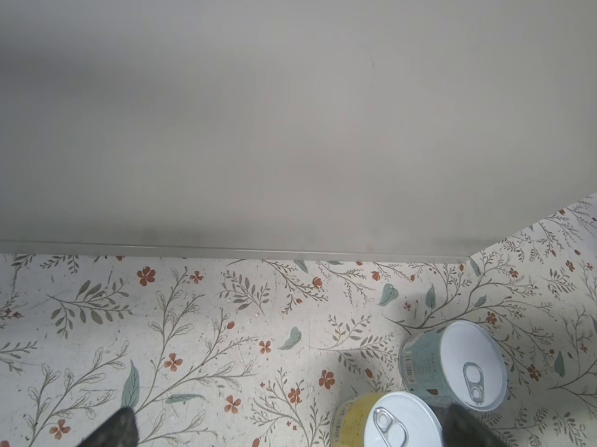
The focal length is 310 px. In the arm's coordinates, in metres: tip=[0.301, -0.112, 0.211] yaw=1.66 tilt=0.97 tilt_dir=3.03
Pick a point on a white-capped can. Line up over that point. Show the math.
White-capped can: at (451, 364)
Where the gripper would land: (219, 421)
Error right in the image ≈ 0.200 m
Error up in the image ≈ 0.042 m
Image right, in the arm's axes = (cos(yaw), sin(yaw)) = (cos(1.66), sin(1.66)) = (-0.089, 0.996)
Image up, in the arm's axes = (-sin(yaw), cos(yaw)) = (-0.996, -0.089)
Move = error right * image right + error up * image up = 0.200 * (-0.089, 0.996) + 0.042 * (-0.996, -0.089) = (-0.060, 0.195) m
New position = tip + move = (0.301, -0.112) + (-0.060, 0.195) = (0.241, 0.083) m
Length of the move = sqrt((-0.060)^2 + 0.195^2) = 0.204 m
Lined up before the move (within 0.02 m)? 0.204 >= 0.02, so no
